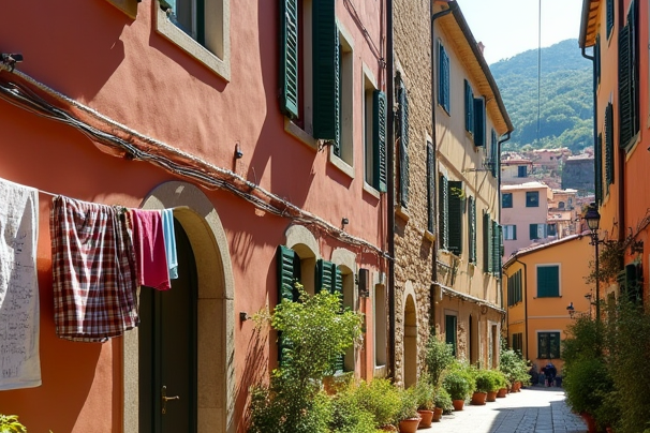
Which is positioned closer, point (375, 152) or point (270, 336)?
point (270, 336)

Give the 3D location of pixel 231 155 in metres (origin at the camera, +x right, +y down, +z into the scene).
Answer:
(-0.81, -0.51, 7.37)

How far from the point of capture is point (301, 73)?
32.2ft

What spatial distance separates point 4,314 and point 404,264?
10819 millimetres

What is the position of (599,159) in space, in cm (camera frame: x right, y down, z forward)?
(543, -112, 1701)

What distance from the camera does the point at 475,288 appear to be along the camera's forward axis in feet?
75.6

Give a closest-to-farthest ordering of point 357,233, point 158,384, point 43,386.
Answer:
point 43,386 → point 158,384 → point 357,233

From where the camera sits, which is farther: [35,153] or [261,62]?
[261,62]

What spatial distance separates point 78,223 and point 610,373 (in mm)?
4941

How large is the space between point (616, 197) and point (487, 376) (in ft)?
26.6

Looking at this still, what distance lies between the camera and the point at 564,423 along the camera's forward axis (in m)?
15.7

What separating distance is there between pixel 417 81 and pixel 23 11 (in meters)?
12.2

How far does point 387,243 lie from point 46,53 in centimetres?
920

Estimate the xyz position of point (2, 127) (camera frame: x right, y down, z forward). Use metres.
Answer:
(-1.70, -0.47, 4.52)

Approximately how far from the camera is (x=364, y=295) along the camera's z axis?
1205cm

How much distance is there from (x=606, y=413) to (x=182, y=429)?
18.2ft

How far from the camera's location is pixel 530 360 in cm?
3750

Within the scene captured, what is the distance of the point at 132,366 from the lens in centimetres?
565

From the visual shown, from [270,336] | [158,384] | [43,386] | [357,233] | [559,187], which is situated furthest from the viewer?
[559,187]

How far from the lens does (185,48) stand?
647 cm

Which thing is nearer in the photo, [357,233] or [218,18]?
[218,18]

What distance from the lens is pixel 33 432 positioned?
463cm

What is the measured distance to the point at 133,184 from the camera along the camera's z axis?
18.8 feet
